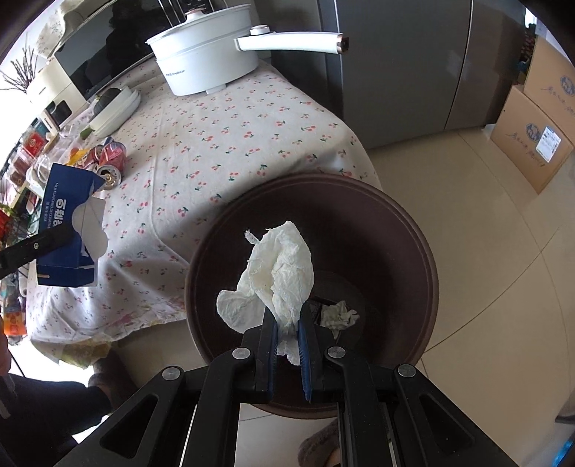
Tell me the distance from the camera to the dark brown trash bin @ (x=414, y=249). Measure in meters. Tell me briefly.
The depth is 0.211m.

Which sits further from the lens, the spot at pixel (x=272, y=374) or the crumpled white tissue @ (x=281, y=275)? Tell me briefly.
Probably the crumpled white tissue @ (x=281, y=275).

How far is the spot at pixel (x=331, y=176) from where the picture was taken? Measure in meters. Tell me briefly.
It's 0.253m away.

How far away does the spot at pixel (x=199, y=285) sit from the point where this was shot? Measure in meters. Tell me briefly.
Roughly 0.233m from the viewpoint.

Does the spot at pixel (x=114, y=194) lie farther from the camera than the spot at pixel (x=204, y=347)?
yes

